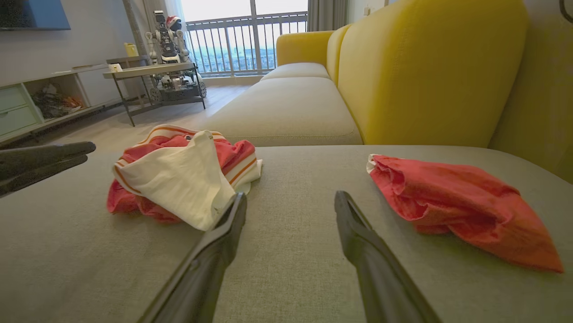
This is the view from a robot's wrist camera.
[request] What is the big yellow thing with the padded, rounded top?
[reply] It is the backrest of a sofa.
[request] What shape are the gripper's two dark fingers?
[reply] Long and tapered
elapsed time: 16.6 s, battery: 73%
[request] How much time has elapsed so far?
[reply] The elapsed time is 16.6 s.
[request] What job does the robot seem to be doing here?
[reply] Picking up or sorting clothes
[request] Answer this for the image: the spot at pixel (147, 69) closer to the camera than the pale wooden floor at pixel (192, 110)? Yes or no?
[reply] yes
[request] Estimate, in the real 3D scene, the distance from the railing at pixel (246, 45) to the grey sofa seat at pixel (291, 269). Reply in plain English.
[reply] Between the railing at pixel (246, 45) and the grey sofa seat at pixel (291, 269), the distance is 4.188m.
